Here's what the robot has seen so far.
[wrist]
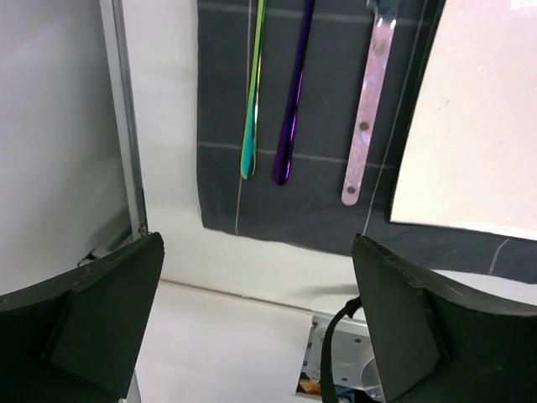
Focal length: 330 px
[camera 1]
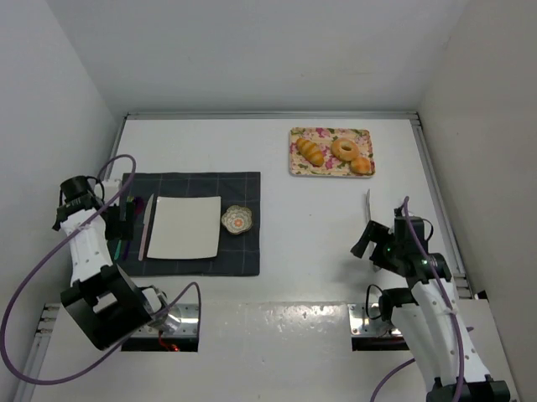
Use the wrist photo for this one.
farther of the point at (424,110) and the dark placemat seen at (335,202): dark placemat seen at (335,202)
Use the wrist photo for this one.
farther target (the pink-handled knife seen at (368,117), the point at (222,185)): point at (222,185)
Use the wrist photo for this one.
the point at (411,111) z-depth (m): 0.194
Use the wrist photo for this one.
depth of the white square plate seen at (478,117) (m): 0.191
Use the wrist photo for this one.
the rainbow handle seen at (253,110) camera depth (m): 0.224
